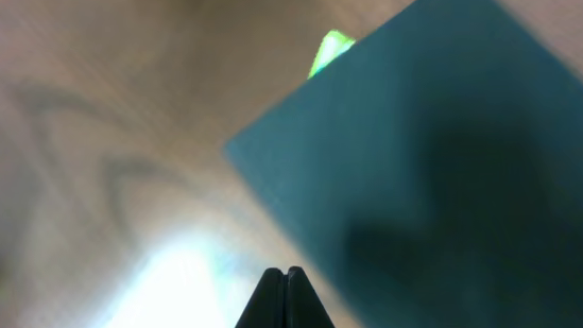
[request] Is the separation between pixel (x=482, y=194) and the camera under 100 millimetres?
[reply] No
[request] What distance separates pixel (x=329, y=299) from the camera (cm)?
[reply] 24.4 centimetres
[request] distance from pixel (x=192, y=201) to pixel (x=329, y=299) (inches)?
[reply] 4.9 inches
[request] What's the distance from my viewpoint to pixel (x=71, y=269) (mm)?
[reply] 248 millimetres
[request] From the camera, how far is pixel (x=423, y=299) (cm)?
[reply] 24.4 centimetres
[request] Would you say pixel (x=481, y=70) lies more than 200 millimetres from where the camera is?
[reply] Yes
